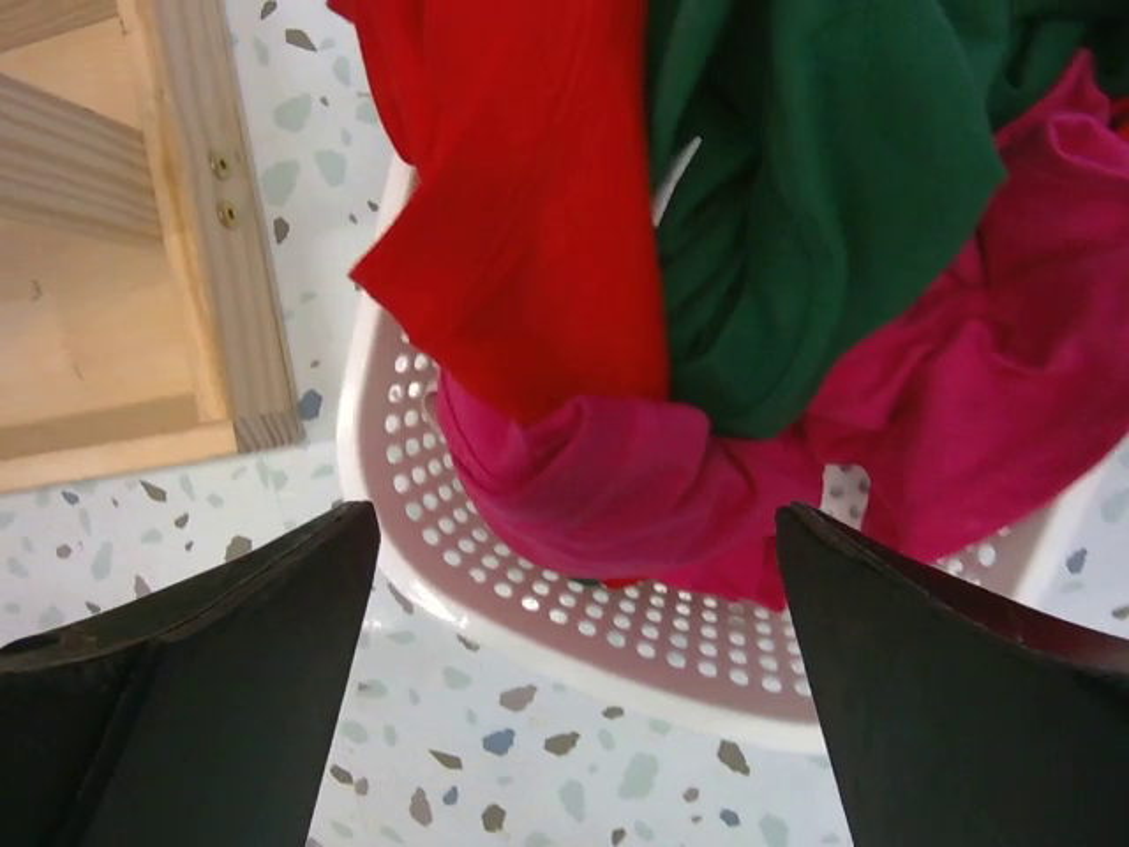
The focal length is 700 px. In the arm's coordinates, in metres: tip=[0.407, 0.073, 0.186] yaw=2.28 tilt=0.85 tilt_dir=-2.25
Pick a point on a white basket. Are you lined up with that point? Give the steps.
White basket: at (711, 666)
Where the gripper would land if it went straight down: (591, 502)
Gap right in the image ≈ 0.028 m
Gap up in the image ≈ -0.072 m
Image right, in the arm's axes = (cos(yaw), sin(yaw)) = (cos(2.28), sin(2.28)) = (-0.651, 0.759)
Image up, in the arm's axes = (-sin(yaw), cos(yaw)) = (-0.759, -0.651)
Move = gap right · image right + gap up · image up = 0.028 · (-0.651, 0.759) + (-0.072) · (-0.759, -0.651) = (0.036, 0.068) m
Goal = tip + move = (0.407, 0.073) + (0.036, 0.068) = (0.443, 0.141) m
Distance to move = √(0.036² + 0.068²) = 0.077 m
Lined up (within 0.02 m)? 0.077 ≥ 0.02, so no
